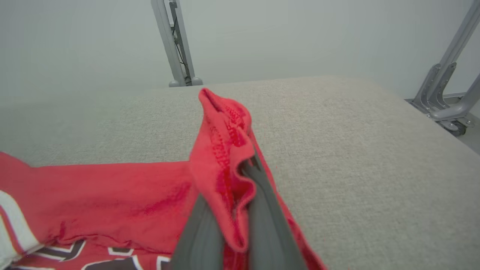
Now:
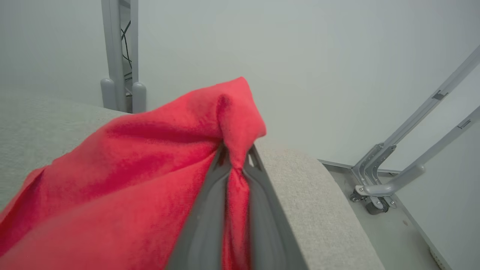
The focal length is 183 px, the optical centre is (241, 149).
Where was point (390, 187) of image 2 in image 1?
[462, 107]
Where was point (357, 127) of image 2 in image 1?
[404, 53]
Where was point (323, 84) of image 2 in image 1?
[354, 20]
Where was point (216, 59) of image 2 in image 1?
[249, 33]
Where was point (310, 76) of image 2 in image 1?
[338, 17]
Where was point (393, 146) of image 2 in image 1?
[453, 64]
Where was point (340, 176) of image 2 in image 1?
hidden
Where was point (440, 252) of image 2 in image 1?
out of view
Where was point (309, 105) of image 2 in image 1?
[345, 46]
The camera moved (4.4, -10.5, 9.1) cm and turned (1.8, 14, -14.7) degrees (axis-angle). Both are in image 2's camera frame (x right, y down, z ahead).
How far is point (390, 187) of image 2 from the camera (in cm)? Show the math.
Same point in image 1: (462, 107)
Lens distortion: too large to triangulate
Depth ≈ 78.2 cm
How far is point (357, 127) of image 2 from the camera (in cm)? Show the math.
Same point in image 1: (404, 53)
Lens distortion: too large to triangulate
Depth ≈ 70.5 cm
